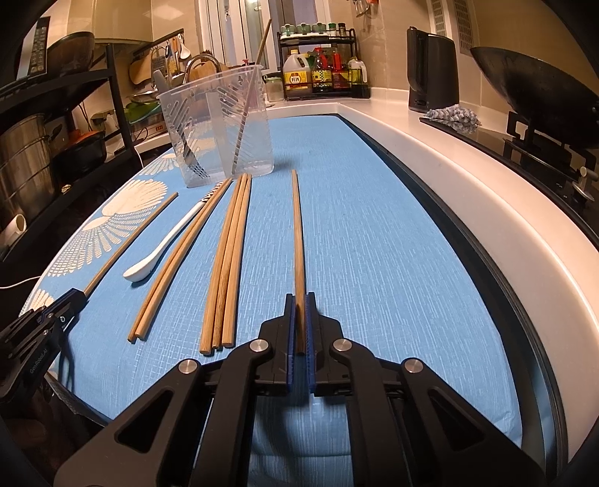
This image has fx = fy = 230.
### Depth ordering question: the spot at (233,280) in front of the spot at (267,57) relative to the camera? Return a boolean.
True

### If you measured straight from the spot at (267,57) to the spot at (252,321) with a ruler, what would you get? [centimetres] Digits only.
147.1

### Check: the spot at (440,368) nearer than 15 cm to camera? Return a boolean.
True

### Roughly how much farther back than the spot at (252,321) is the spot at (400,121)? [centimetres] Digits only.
19.0

